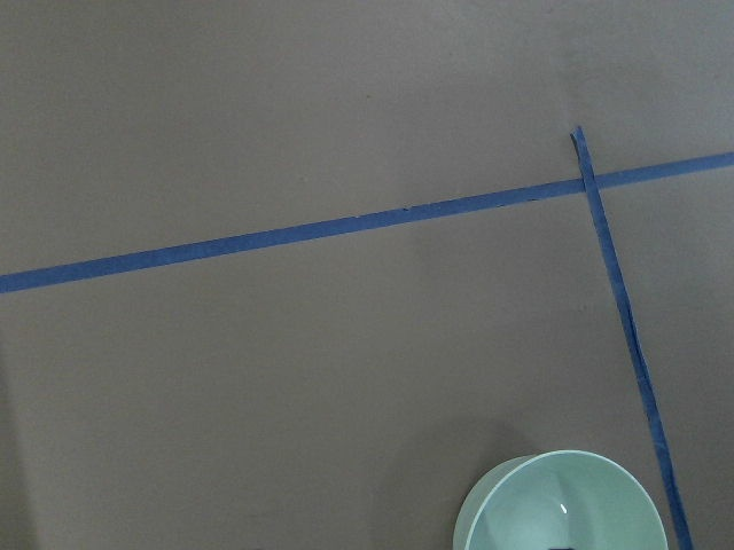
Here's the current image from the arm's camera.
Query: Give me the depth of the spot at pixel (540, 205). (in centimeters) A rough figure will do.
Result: About 35cm
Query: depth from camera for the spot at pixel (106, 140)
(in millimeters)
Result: About 299mm
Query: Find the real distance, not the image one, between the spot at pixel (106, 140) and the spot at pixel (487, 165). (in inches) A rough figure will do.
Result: About 9in
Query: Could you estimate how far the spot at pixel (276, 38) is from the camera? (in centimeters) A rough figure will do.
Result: About 33cm
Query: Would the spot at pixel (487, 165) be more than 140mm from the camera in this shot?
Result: Yes
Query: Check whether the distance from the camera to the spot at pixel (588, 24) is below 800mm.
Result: Yes
